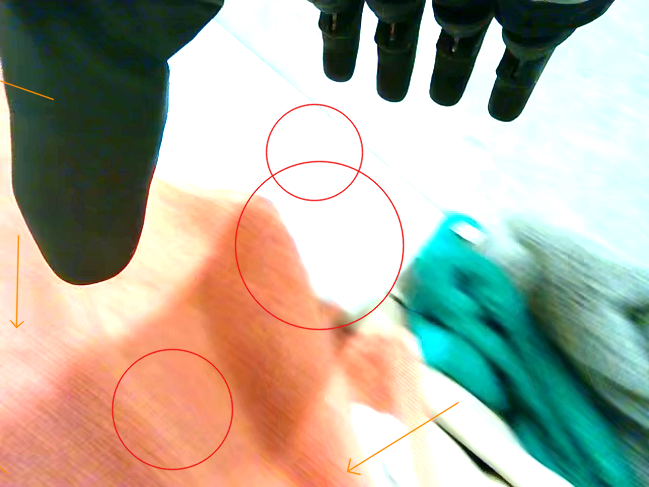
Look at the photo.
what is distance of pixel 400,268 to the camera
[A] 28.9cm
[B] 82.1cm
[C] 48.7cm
[C] 48.7cm
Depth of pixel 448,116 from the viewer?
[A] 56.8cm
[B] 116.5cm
[A] 56.8cm
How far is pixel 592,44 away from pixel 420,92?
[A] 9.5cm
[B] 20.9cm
[B] 20.9cm
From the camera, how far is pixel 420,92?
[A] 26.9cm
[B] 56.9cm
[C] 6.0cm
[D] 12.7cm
[B] 56.9cm
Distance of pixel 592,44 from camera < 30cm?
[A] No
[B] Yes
[A] No
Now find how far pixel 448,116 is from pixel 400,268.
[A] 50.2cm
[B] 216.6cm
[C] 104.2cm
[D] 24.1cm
[D] 24.1cm
